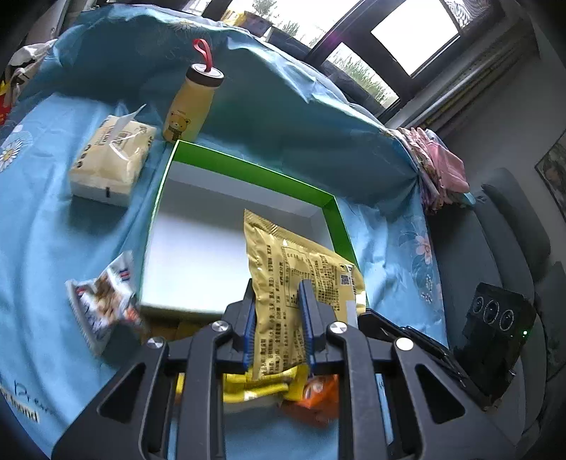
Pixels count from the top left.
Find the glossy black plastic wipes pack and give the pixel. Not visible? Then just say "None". None
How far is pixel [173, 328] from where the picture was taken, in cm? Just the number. 16.6
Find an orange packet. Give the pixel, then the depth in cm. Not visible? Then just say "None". [318, 389], 19.9 centimeters
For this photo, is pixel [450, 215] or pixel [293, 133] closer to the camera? pixel [293, 133]
